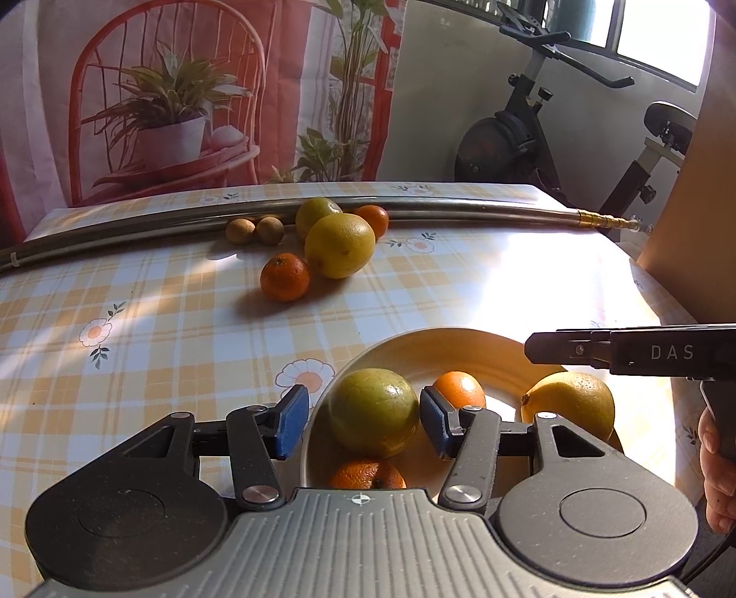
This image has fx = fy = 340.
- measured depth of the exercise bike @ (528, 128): 1013 mm
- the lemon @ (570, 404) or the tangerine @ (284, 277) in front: The lemon
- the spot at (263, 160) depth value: 728 mm
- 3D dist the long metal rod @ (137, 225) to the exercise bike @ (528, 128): 1245 mm
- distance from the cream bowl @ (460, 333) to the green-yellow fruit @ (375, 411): 113 mm
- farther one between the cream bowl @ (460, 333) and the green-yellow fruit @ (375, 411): The cream bowl
